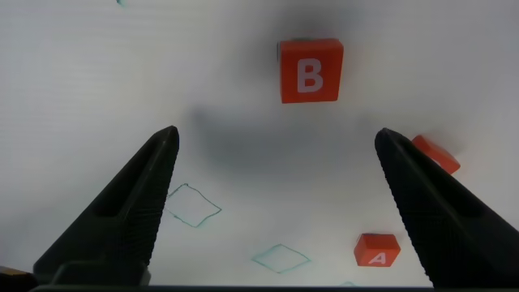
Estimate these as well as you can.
[request] Is the block near (310,57) more than 5.8 cm in width?
(A) No (B) Yes
[reply] A
[request] How far back from the lens is the block near (310,57)?
(A) 12.5 cm (B) 7.7 cm
[reply] A
